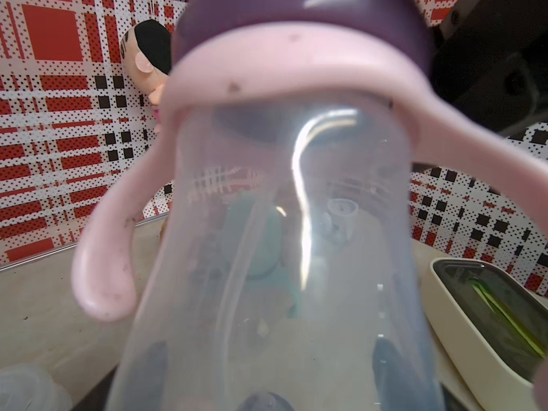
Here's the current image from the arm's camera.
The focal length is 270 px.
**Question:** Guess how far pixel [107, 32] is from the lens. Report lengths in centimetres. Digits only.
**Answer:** 46.6

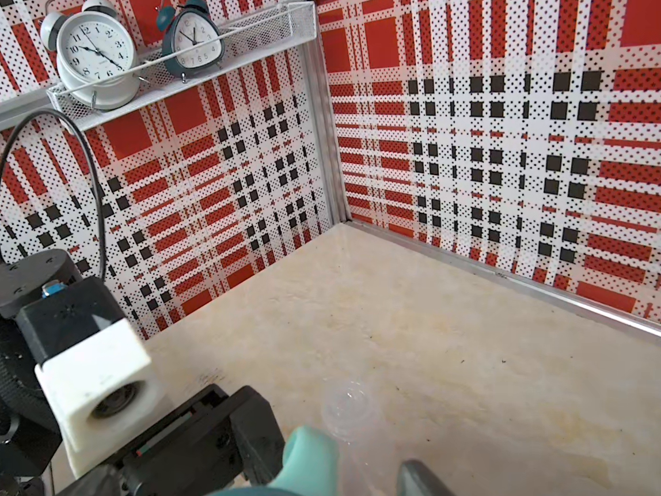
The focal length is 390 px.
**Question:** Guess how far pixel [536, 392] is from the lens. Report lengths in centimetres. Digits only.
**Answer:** 51.4

